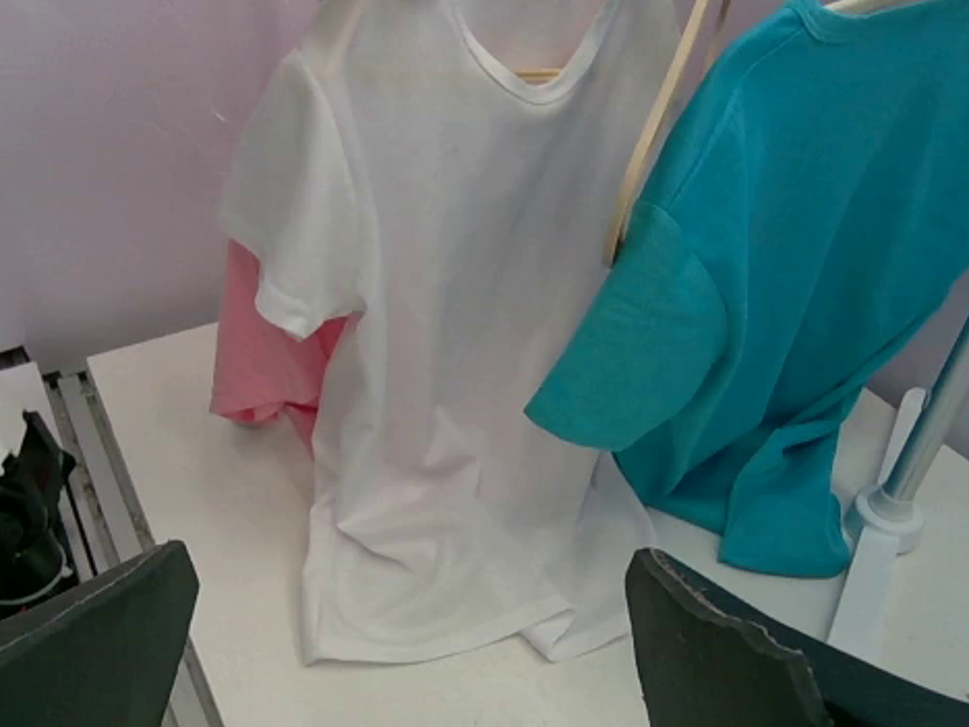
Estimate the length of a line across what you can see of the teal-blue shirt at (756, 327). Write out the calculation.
Actual size ~ 39.1 cm
Endpoints: (674, 515), (898, 7)
Size in the image = sqrt((898 - 674)**2 + (515 - 7)**2) = 555 px
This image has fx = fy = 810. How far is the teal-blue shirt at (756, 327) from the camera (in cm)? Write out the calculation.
Distance from the camera = focal length * actual size / size in the image = 810 * 39.1 / 555 = 57.1 cm
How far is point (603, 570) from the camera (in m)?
0.660
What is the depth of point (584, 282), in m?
0.564
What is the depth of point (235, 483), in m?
0.726
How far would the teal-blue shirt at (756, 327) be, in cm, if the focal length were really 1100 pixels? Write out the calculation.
Distance from the camera = focal length * actual size / size in the image = 1100 * 39.1 / 555 = 77.5 cm
